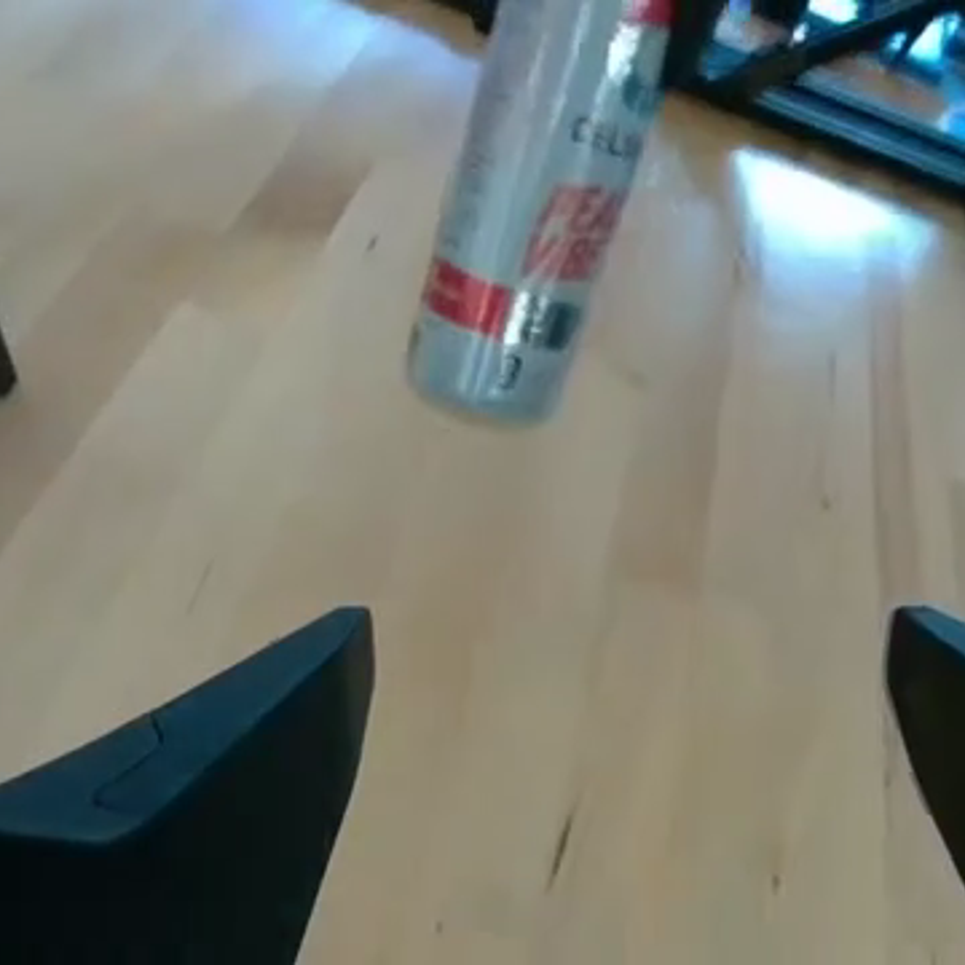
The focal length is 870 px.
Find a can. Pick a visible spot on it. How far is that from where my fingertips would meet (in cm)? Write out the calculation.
Where the fingertips would meet: pixel (624, 643), depth ~ 11.0 cm
Can: pixel (569, 89), depth ~ 25.5 cm
Forward = object depth - fingertip depth = 25.5 - 11.0 = 14.5 cm
Right of the fingertips ~ -0.3 cm
Down from the fingertips ~ -13.8 cm
Straight-line distance = sqrt(forward**2 + right**2 + down**2) = sqrt(14.5**2 + (-0.3)**2 + (-13.8)**2) = 20.0 cm
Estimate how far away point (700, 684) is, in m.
0.384
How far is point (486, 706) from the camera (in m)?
0.352
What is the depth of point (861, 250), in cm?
61.2
